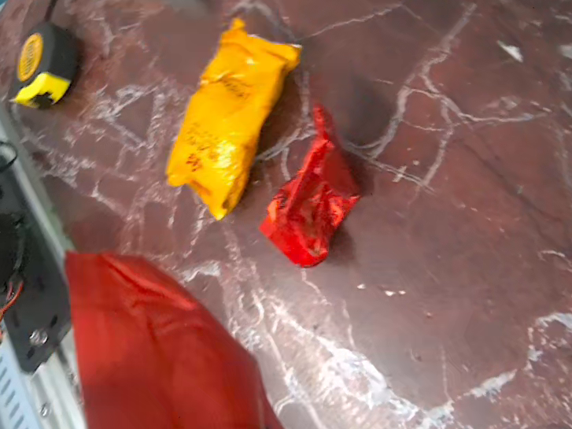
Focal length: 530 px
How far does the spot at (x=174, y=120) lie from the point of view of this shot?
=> I'd estimate 15.4 inches.
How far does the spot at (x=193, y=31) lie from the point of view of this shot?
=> I'd estimate 15.4 inches.
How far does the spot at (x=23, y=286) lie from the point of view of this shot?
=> I'd estimate 17.1 inches.
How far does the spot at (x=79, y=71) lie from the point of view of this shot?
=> I'd estimate 18.0 inches.
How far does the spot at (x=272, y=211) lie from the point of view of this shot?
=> I'd estimate 12.7 inches.
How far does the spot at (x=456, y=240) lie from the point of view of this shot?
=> I'd estimate 11.2 inches.
